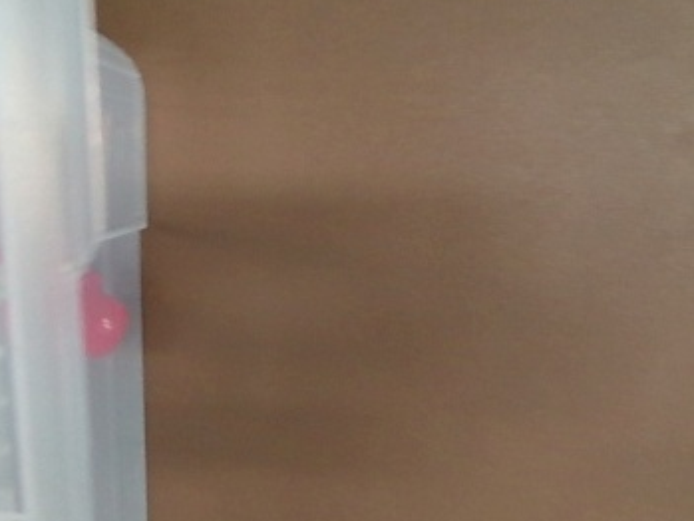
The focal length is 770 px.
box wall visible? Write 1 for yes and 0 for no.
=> 1
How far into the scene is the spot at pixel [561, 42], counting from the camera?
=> 11.2 inches
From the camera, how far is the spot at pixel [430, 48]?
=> 11.4 inches
